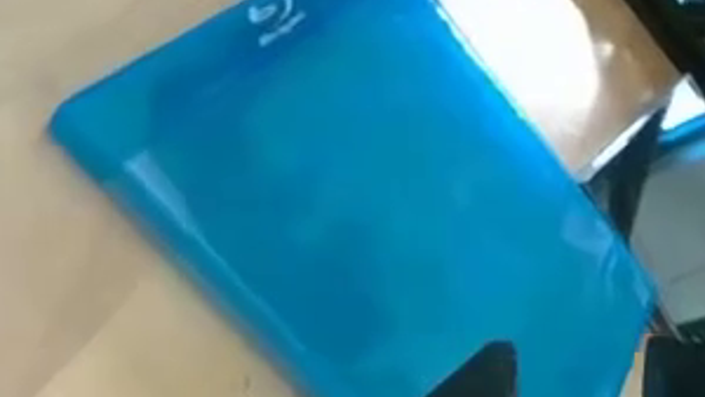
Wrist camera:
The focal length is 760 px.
**Depth of point (640,130) from the viewer?**
approx. 0.343 m

**How far is point (424,130) from me, looking through this camera?**
approx. 0.250 m

**How long would a straight line from point (424,130) to point (668,57) be?**
approx. 0.223 m

**Point (424,64) to point (640,130), how far?**
approx. 0.138 m

**Which is farther away in this picture, point (668,57) or point (71,285)?**
point (668,57)

**How far is point (287,179) from point (71,285)?**
approx. 0.062 m

